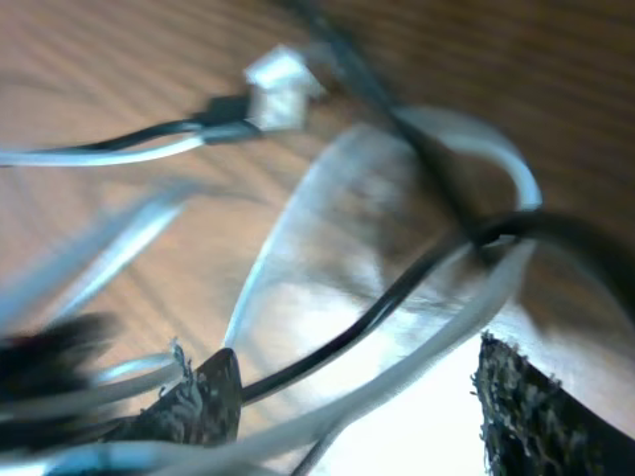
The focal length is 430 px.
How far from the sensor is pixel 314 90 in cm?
12.8

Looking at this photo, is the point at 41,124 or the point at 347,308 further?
the point at 41,124

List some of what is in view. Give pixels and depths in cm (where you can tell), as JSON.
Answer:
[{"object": "white cable", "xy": [420, 361]}, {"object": "white plug", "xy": [279, 72], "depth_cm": 13.4}, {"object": "black cable", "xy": [379, 311]}]

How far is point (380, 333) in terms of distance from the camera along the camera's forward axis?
0.130 metres

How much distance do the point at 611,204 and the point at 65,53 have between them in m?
0.220

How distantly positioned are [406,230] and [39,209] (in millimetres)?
209

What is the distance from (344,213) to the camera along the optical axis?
0.426 feet

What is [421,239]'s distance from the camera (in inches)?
4.61

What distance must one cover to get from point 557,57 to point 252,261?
11.1 centimetres

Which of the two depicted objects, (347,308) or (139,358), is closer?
(347,308)

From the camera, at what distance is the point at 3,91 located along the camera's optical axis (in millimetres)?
235

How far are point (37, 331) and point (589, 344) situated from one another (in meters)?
0.279

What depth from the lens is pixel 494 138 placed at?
102mm

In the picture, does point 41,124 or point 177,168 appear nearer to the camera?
point 177,168

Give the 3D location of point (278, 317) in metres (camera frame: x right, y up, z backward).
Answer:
(-0.013, -0.028, -0.153)

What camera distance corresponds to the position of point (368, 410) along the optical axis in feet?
0.450

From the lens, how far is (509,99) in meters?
0.098

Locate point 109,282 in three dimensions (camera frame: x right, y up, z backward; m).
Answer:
(-0.098, -0.021, -0.210)
